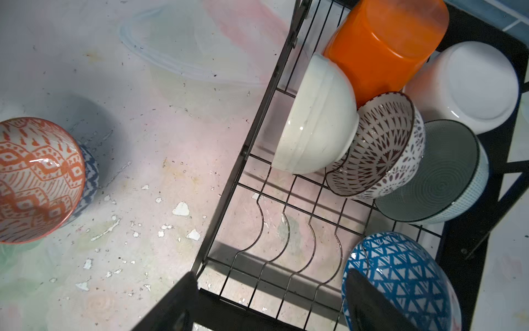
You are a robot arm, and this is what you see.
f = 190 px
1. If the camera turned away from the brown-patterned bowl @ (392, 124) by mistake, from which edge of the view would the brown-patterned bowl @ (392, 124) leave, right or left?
right
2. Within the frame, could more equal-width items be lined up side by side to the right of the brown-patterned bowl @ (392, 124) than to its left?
no
